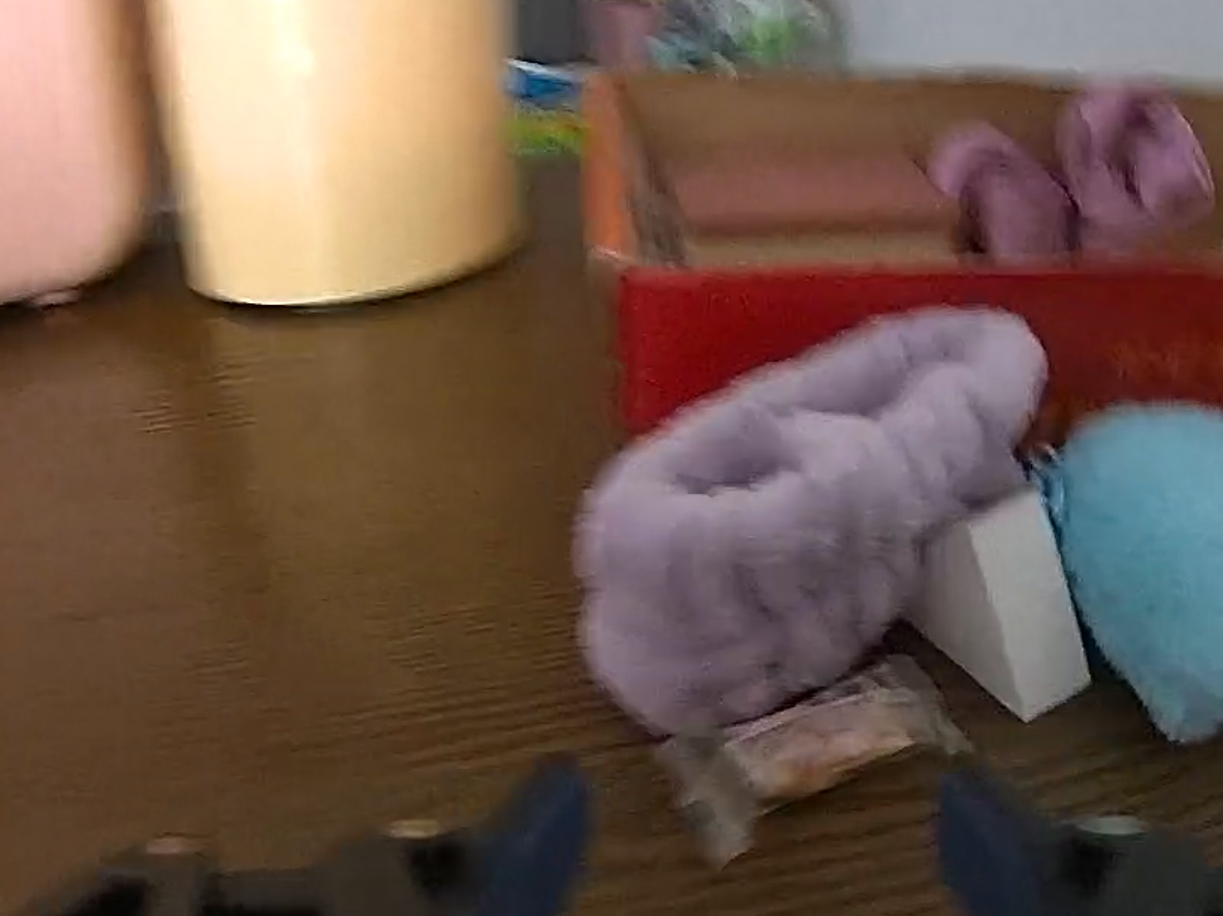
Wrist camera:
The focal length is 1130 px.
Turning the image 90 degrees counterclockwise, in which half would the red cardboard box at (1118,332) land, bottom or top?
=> top
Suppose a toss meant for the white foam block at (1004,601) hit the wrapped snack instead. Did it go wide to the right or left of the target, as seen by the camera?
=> left
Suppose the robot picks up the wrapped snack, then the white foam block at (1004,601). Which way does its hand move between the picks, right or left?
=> right
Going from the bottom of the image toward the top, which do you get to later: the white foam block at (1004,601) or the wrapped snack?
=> the white foam block
